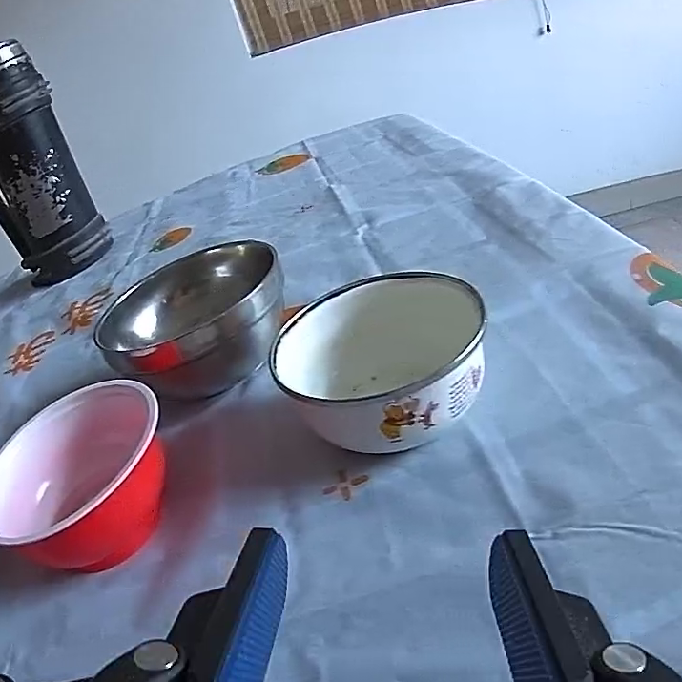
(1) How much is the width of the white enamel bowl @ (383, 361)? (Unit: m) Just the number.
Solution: 0.103
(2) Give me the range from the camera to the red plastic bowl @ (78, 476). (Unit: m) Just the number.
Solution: 0.310
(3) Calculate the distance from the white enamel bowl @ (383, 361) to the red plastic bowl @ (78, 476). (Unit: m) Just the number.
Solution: 0.193
